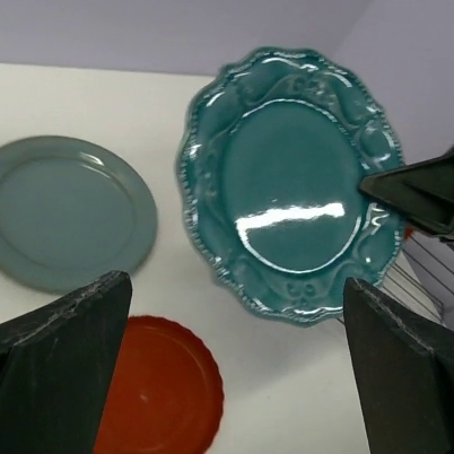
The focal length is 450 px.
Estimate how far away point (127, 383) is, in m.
0.478
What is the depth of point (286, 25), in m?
0.802
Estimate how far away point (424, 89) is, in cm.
79.4
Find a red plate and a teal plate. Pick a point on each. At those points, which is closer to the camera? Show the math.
Red plate: at (165, 402), depth ≈ 48.6 cm
Teal plate: at (286, 134), depth ≈ 33.2 cm
Comparison: 33.2 < 48.6
Closer to the camera: teal plate
